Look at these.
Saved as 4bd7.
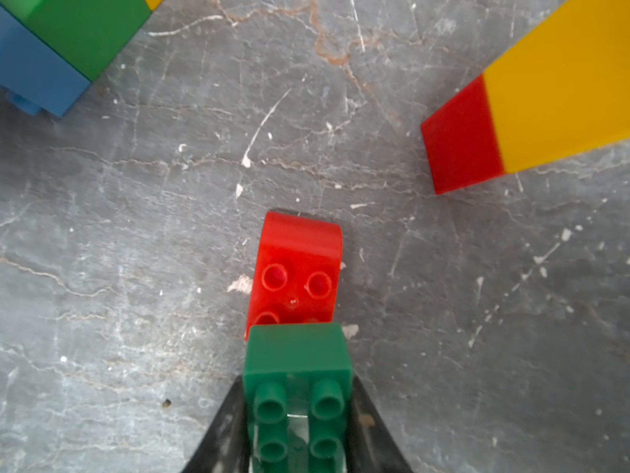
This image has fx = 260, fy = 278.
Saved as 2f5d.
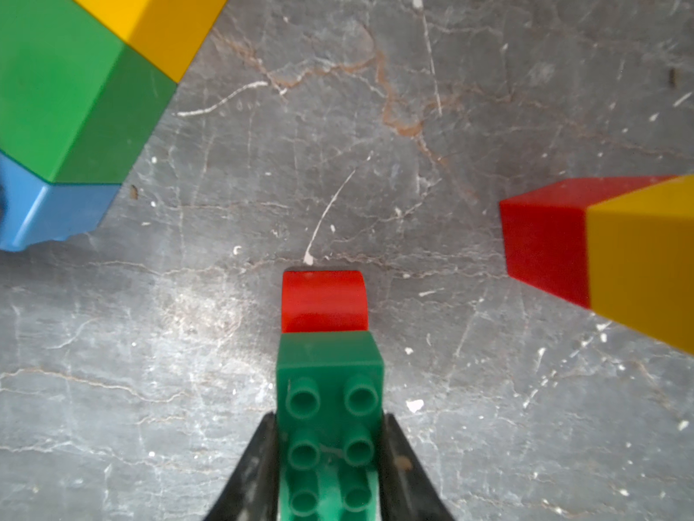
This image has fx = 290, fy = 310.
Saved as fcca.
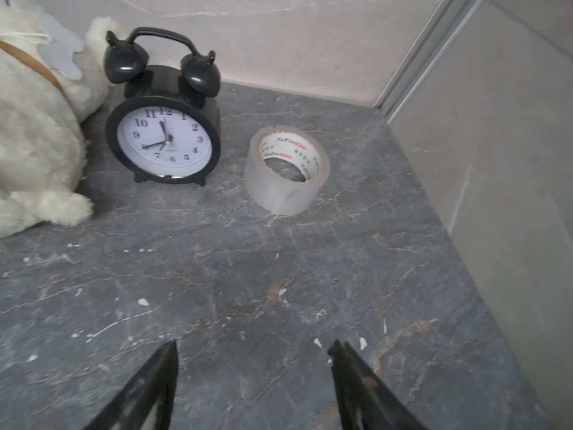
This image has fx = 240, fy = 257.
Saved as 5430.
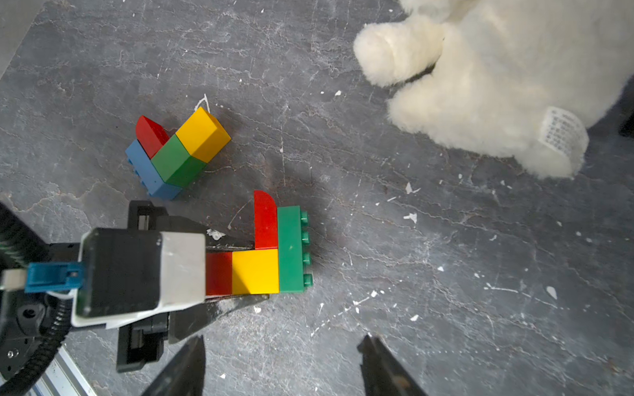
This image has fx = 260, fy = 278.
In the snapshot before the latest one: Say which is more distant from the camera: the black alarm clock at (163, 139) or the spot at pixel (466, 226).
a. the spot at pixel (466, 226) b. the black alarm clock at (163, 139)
a.
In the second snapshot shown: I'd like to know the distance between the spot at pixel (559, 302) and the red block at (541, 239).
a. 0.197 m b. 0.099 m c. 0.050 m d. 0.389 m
c.
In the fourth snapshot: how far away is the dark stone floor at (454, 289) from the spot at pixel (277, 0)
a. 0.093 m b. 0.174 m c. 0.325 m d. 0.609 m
c.
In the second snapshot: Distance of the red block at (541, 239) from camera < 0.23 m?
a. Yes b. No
a.
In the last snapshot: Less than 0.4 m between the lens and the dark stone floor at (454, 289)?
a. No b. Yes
b.
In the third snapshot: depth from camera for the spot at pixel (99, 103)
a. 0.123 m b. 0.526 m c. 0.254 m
c.
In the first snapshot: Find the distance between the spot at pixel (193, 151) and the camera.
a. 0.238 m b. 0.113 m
b.
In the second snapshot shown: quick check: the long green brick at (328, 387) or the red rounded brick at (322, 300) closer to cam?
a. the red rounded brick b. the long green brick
b.
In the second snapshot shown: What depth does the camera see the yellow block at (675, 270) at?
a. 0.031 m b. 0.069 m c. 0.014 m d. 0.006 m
b.
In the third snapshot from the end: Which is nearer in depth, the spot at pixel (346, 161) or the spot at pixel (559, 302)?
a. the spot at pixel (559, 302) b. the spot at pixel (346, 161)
b.
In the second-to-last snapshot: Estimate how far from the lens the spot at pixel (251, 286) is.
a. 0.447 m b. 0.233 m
b.
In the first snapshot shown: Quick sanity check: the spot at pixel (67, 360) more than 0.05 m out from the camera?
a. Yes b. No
a.
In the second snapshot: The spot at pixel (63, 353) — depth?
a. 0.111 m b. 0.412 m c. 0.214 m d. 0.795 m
a.
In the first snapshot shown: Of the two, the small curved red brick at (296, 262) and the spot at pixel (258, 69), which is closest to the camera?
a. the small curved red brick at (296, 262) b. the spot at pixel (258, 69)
a.
